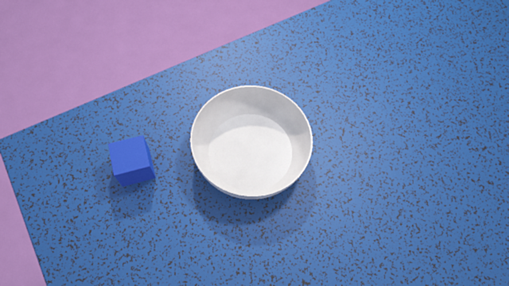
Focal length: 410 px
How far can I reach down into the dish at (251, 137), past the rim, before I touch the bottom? Roughly 4.1cm
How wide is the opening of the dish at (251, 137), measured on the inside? Roughly 14.3cm
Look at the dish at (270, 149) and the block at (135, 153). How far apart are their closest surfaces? Roughly 5.0cm
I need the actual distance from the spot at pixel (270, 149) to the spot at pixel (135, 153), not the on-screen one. Roughly 16.6cm
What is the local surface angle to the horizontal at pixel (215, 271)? Roughly 0 degrees
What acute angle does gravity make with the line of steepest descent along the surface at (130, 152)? Roughly 90 degrees
